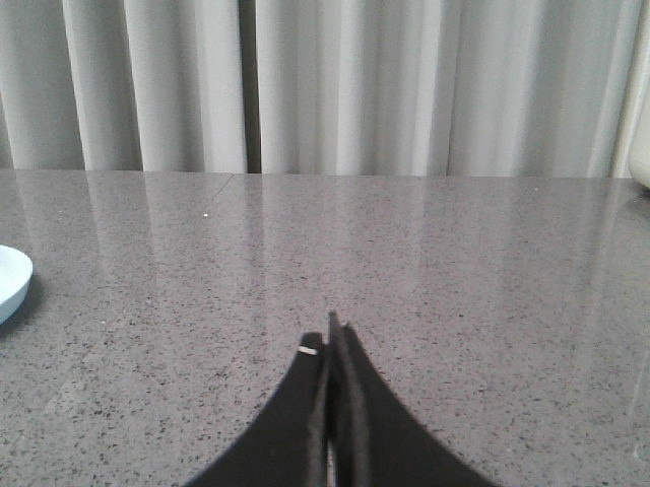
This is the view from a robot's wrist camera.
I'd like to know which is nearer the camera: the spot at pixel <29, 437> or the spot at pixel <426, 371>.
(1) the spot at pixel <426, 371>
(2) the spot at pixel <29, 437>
(2) the spot at pixel <29, 437>
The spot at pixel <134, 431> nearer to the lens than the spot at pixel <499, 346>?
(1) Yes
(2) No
(1) Yes
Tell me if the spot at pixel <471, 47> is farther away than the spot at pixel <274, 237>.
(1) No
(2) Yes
(2) Yes
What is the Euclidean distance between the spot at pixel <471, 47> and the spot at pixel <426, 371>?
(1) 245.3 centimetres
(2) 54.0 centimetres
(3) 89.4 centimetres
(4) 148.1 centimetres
(2) 54.0 centimetres
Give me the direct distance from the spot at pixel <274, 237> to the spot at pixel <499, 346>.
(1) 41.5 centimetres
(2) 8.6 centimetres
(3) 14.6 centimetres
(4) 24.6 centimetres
(4) 24.6 centimetres
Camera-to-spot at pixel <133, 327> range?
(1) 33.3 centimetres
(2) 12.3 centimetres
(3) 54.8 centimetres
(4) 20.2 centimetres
(1) 33.3 centimetres
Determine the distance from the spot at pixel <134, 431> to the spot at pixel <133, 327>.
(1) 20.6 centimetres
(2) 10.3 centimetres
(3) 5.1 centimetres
(2) 10.3 centimetres
